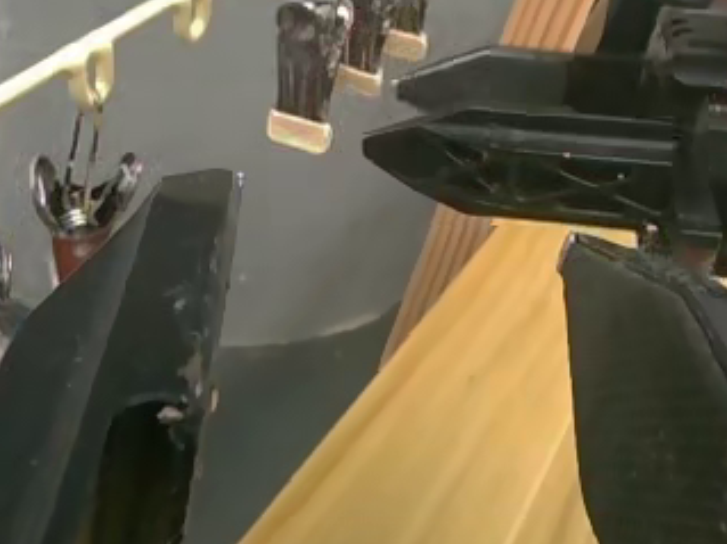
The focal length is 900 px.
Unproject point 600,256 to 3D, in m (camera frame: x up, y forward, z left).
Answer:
(0.002, 0.100, -0.026)

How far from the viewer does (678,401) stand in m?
0.08

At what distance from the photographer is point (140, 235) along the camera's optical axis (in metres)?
0.08

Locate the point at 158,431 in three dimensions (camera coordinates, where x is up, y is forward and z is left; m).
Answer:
(-0.012, 0.067, 0.015)

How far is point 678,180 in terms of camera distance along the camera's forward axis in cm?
19.4

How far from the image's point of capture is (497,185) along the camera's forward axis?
20.2 centimetres

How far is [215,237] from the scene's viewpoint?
0.267ft

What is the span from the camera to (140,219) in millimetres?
83

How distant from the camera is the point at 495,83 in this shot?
23.0cm

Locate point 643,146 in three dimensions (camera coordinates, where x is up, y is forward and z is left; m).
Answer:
(0.027, 0.194, -0.061)

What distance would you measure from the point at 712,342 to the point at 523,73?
0.16 meters

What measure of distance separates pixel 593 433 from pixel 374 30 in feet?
0.41

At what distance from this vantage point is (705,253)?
198mm

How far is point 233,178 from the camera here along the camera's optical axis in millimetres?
96
